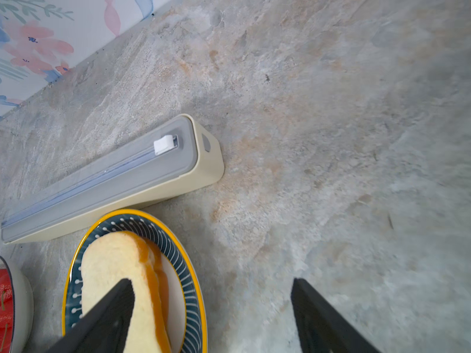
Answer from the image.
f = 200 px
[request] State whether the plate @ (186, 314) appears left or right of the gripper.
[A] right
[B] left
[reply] [B]
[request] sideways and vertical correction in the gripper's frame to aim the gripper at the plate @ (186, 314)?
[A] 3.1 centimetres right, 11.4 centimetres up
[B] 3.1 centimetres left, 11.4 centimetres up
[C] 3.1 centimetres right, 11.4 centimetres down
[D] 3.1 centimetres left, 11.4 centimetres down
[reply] [D]
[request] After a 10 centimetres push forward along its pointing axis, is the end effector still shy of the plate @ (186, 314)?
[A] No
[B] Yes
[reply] [A]
